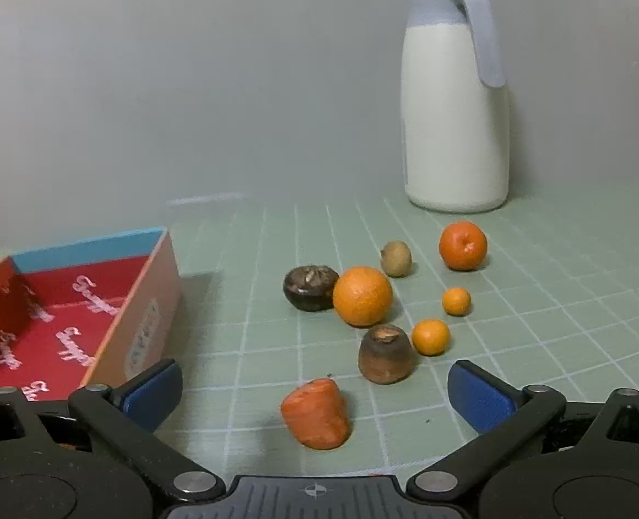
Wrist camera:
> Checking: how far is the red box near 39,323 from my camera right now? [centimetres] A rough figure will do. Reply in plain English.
The red box near 39,323 sits 28 centimetres from the camera.
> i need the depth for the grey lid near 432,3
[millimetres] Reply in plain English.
From the lens, the grey lid near 432,3 is about 348 millimetres away.
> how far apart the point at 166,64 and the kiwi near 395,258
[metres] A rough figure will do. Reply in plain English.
The distance separating the point at 166,64 and the kiwi near 395,258 is roughly 0.40 metres.
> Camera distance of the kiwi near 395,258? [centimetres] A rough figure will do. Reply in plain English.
From the lens, the kiwi near 395,258 is about 30 centimetres away.
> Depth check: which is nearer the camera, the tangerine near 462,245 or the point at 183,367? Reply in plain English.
Of the tangerine near 462,245 and the point at 183,367, the camera is closer to the point at 183,367.
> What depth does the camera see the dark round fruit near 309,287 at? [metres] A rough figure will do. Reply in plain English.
From the viewpoint of this photo, the dark round fruit near 309,287 is 0.27 metres away.
